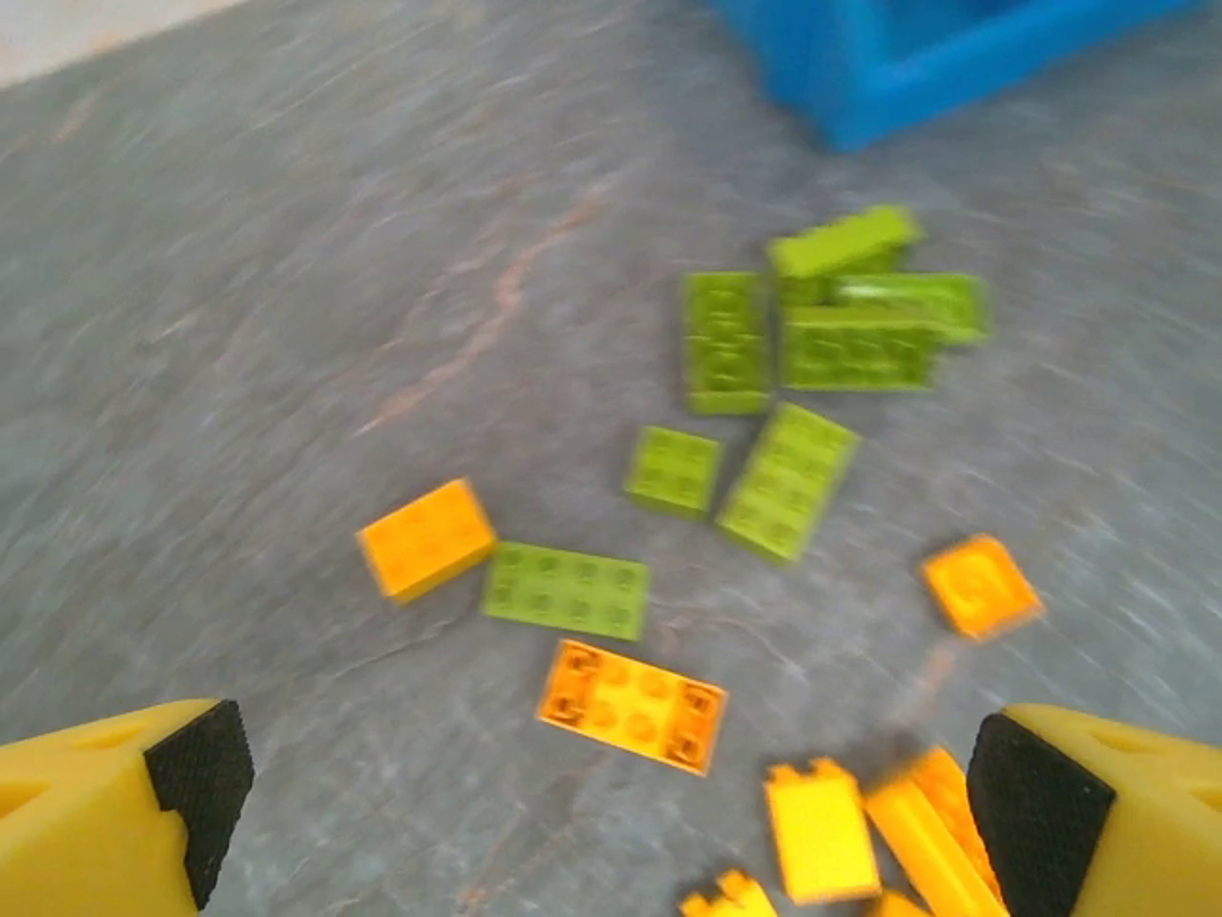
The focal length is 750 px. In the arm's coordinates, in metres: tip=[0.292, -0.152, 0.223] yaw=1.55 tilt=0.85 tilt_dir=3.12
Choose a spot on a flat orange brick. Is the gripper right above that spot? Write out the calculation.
Flat orange brick: pixel (631, 703)
Going straight down, the gripper lands at: (617, 763)
Error right in the image ≈ 0.006 m
Error up in the image ≈ 0.020 m
Image right, in the arm's axes = (cos(yaw), sin(yaw)) = (cos(1.55), sin(1.55)) = (0.021, 1.000)
Image up, in the arm's axes = (-sin(yaw), cos(yaw)) = (-1.000, 0.021)
Move = error right * image right + error up * image up = 0.006 * (0.021, 1.000) + 0.020 * (-1.000, 0.021) = (-0.020, 0.006) m
Goal = tip + move = (0.292, -0.152) + (-0.020, 0.006) = (0.272, -0.146) m
Distance to move = sqrt((-0.020)^2 + 0.006^2) = 0.021 m
Lined up (within 0.02 m)? 0.021 >= 0.02, so no
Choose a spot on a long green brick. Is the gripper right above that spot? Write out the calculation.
Long green brick: pixel (566, 589)
Going straight down, the gripper lands at: (617, 763)
Error right in the image ≈ -0.020 m
Error up in the image ≈ 0.067 m
Image right, in the arm's axes = (cos(yaw), sin(yaw)) = (cos(1.55), sin(1.55)) = (0.021, 1.000)
Image up, in the arm's axes = (-sin(yaw), cos(yaw)) = (-1.000, 0.021)
Move = error right * image right + error up * image up = -0.020 * (0.021, 1.000) + 0.067 * (-1.000, 0.021) = (-0.067, -0.019) m
Goal = tip + move = (0.292, -0.152) + (-0.067, -0.019) = (0.225, -0.171) m
Distance to move = sqrt((-0.067)^2 + (-0.019)^2) = 0.070 m
Lined up (within 0.02 m)? 0.070 >= 0.02, so no
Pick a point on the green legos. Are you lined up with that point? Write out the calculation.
Green legos: pixel (842, 316)
Going straight down, the gripper lands at: (617, 763)
Error right in the image ≈ 0.100 m
Error up in the image ≈ 0.178 m
Image right, in the arm's axes = (cos(yaw), sin(yaw)) = (cos(1.55), sin(1.55)) = (0.021, 1.000)
Image up, in the arm's axes = (-sin(yaw), cos(yaw)) = (-1.000, 0.021)
Move = error right * image right + error up * image up = 0.100 * (0.021, 1.000) + 0.178 * (-1.000, 0.021) = (-0.176, 0.104) m
Goal = tip + move = (0.292, -0.152) + (-0.176, 0.104) = (0.116, -0.048) m
Distance to move = sqrt((-0.176)^2 + 0.104^2) = 0.204 m
Lined up (within 0.02 m)? 0.204 >= 0.02, so no
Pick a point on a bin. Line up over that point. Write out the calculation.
Bin: pixel (917, 58)
Going straight down, the gripper lands at: (617, 763)
Error right in the image ≈ 0.144 m
Error up in the image ≈ 0.300 m
Image right, in the arm's axes = (cos(yaw), sin(yaw)) = (cos(1.55), sin(1.55)) = (0.021, 1.000)
Image up, in the arm's axes = (-sin(yaw), cos(yaw)) = (-1.000, 0.021)
Move = error right * image right + error up * image up = 0.144 * (0.021, 1.000) + 0.300 * (-1.000, 0.021) = (-0.297, 0.150) m
Goal = tip + move = (0.292, -0.152) + (-0.297, 0.150) = (-0.005, -0.002) m
Distance to move = sqrt((-0.297)^2 + 0.150^2) = 0.333 m
Lined up before the move (within 0.02 m)? 0.333 >= 0.02, so no
